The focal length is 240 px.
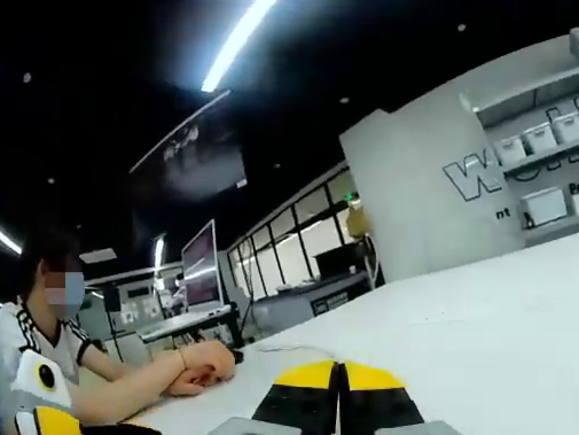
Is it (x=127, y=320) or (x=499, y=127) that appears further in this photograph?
(x=127, y=320)

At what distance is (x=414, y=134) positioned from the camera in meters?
2.470

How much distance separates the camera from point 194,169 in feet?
2.346

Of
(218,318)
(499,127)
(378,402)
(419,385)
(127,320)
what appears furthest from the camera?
(127,320)

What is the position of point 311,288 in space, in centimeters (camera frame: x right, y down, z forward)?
(20.8, 70.2, 232.2)

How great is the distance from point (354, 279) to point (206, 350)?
7.853 feet

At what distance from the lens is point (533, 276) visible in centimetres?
32.0

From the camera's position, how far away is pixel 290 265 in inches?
195.57

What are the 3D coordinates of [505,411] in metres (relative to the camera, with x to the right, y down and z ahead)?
(0.166, 0.151, 0.084)

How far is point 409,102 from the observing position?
2482 millimetres

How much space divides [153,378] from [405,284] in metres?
0.961

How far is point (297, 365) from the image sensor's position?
388 mm

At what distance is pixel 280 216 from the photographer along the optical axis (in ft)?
16.930

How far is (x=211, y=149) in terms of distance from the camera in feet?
2.277

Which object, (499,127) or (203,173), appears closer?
(203,173)

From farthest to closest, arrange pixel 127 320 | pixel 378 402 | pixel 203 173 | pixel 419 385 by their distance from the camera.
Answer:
pixel 127 320 > pixel 203 173 > pixel 419 385 > pixel 378 402

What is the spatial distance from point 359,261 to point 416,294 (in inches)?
83.48

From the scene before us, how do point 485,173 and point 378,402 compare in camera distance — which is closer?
point 378,402

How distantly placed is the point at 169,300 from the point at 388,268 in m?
4.312

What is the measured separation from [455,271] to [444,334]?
23.97 inches

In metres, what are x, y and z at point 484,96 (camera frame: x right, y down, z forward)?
(2.005, -1.444, 1.768)

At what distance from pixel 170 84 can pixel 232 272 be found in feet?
15.127

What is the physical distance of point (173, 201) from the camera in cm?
74.7
